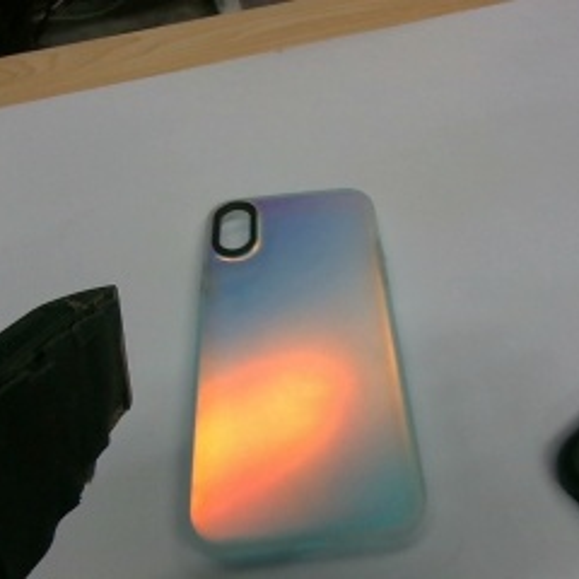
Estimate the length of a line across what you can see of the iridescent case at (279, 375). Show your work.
Real size: about 7.3 cm
Endpoints: (196, 385), (397, 361)
Size in pixels = sqrt((397 - 196)^2 + (385 - 361)^2) = 202 px
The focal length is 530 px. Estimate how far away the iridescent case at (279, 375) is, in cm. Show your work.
Distance = focal length * real size / size in pixels = 530 * 7.3 / 202 = 19.2 cm
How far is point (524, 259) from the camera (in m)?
0.227
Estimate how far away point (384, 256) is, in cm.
22.8
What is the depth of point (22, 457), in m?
0.063
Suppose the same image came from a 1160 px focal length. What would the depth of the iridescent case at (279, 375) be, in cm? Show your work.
Distance = focal length * real size / size in pixels = 1160 * 7.3 / 202 = 41.9 cm
